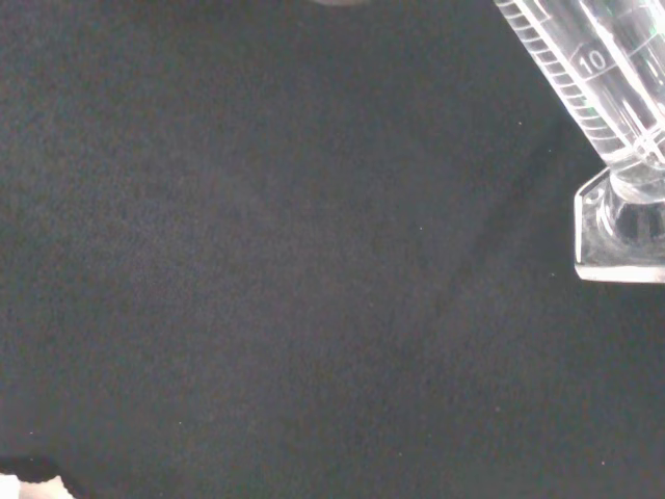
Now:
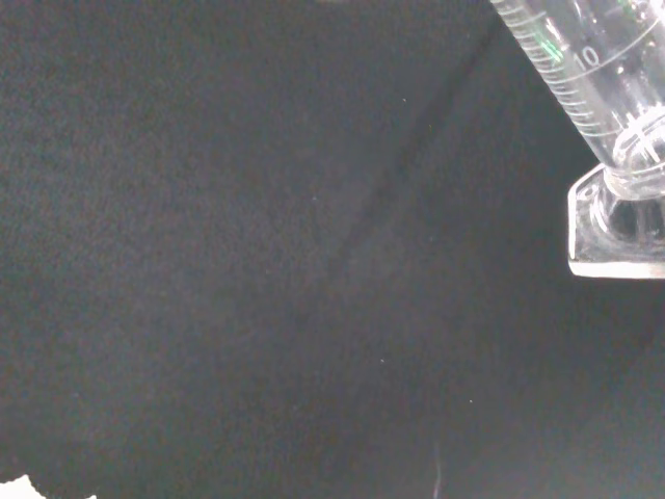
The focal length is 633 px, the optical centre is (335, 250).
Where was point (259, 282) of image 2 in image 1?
[362, 315]
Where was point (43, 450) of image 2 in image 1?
[146, 478]
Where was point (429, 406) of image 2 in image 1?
[550, 463]
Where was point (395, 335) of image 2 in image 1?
[510, 380]
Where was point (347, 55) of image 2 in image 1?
[457, 80]
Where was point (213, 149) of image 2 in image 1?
[318, 177]
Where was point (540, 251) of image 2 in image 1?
out of view
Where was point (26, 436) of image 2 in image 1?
[131, 462]
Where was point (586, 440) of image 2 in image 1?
out of view
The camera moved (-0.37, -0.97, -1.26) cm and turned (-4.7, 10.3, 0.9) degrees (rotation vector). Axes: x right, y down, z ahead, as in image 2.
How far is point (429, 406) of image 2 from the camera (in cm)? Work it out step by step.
Same point in image 1: (550, 463)
Lens distortion: small
With the camera's turn undone = (550, 463) rotated by (4.7, -10.3, -0.9) degrees = (428, 397)
Shift in y = 397 - 406 = -9 px, too small to triangulate
Estimated depth ~ 38.1 cm
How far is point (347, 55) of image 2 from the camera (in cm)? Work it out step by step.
Same point in image 1: (457, 80)
Lens distortion: small
With the camera's turn undone = (457, 80) rotated by (4.7, -10.3, -0.9) degrees = (340, 25)
Shift in y = 25 - 55 = -30 px
Pixels from centre = 25 - 250 = -225 px
Depth = (focal length * move down - pixels from centre * move ahead) / shift = (633 * (-0.97) - (-225) * (-1.26)) / (-30) = (-614.01 - 283.5) / (-30) = -897.51 / (-30) = 29.9 cm
